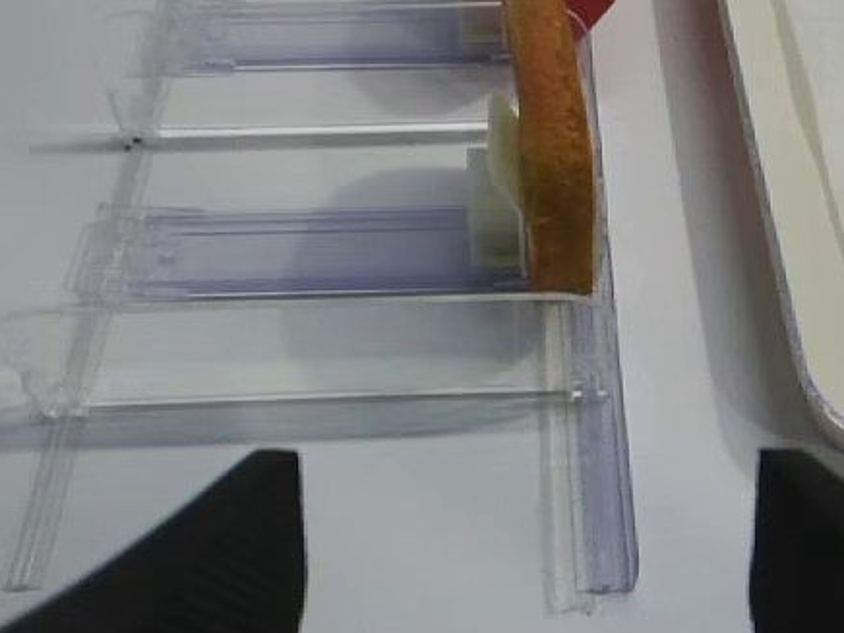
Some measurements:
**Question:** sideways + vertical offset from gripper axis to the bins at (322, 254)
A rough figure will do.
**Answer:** left by 0.07 m, then down by 0.04 m

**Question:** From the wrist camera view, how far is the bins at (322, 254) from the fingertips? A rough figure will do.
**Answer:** around 0.24 m

